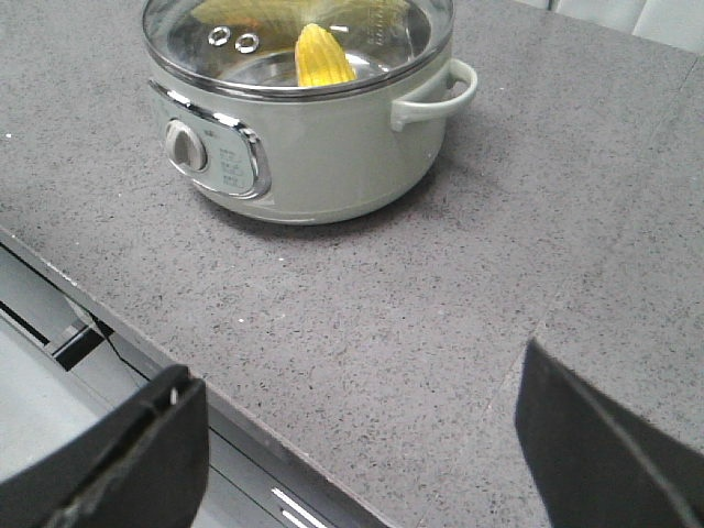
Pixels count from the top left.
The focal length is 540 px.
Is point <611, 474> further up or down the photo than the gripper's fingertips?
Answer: down
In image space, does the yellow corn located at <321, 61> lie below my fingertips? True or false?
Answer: false
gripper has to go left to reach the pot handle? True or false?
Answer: false
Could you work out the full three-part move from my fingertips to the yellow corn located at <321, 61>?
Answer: left by 0.028 m, then up by 0.060 m, then forward by 0.382 m
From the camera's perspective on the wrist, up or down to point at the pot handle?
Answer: up
